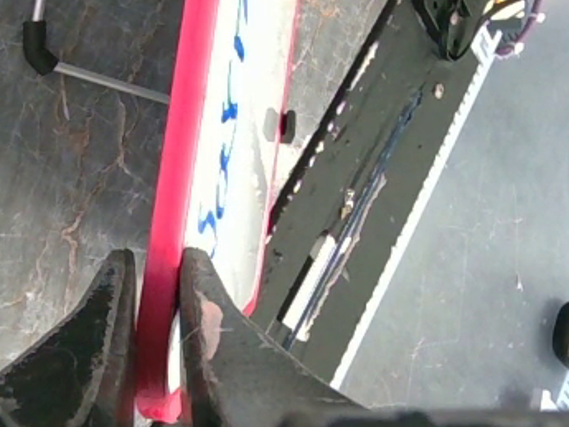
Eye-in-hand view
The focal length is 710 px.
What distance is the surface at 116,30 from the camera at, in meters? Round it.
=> about 0.35 meters
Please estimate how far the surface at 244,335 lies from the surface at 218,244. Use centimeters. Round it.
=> about 8 centimeters
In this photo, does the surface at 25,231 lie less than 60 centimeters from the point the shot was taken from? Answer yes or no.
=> yes
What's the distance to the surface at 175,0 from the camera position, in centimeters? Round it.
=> about 38 centimeters
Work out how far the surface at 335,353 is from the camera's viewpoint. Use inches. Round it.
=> about 20 inches
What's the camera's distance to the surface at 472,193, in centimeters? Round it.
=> about 63 centimeters
